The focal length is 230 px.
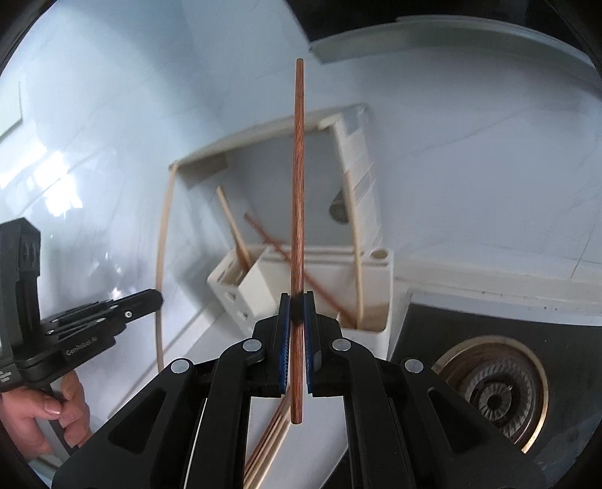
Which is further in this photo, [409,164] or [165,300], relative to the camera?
[165,300]

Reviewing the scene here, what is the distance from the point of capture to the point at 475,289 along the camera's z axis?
1.013 feet

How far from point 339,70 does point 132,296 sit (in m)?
0.35

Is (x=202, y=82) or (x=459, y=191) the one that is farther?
(x=202, y=82)

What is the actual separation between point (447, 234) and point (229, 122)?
43.4cm

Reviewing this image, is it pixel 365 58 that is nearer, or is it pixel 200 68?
pixel 365 58

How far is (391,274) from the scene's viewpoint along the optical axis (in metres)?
0.21

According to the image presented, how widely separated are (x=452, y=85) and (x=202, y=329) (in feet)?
1.85

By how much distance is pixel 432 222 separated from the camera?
0.31 meters

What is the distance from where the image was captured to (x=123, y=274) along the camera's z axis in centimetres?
28.7

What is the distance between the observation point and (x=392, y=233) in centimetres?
36.1

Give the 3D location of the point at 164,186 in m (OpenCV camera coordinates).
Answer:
(-0.227, -0.103, 0.331)

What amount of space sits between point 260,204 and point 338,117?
32.4 centimetres

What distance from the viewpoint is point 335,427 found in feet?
0.73

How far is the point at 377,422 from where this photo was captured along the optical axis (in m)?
0.04

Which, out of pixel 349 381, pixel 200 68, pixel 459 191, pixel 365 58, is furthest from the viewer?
pixel 200 68

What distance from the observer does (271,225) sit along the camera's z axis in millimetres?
517

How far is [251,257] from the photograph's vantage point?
1.015 ft

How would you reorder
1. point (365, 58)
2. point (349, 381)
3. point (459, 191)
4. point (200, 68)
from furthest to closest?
1. point (200, 68)
2. point (459, 191)
3. point (365, 58)
4. point (349, 381)

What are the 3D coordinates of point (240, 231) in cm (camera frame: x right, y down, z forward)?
(-12.8, -3.5, 49.0)

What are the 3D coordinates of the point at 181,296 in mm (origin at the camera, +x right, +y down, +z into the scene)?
(-218, 91, 382)

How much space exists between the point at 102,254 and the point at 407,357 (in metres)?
0.47

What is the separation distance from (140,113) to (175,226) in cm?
21.2
